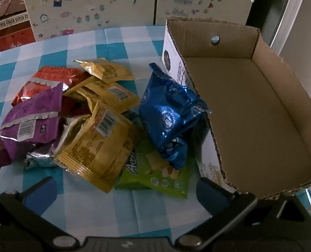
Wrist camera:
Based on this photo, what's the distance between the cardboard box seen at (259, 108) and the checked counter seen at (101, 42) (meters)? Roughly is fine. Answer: Approximately 0.31 meters.
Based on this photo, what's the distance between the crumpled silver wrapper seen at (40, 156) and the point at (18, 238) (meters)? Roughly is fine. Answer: Approximately 0.18 meters.
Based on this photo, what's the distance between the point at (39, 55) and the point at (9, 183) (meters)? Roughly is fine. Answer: Approximately 0.26 meters.
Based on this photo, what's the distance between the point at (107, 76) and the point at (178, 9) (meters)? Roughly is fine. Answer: Approximately 0.27 meters.
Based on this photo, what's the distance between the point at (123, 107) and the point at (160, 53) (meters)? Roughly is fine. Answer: Approximately 0.18 meters.
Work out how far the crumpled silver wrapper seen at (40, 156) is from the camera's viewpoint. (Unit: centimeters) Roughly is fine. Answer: That's 21 centimeters.
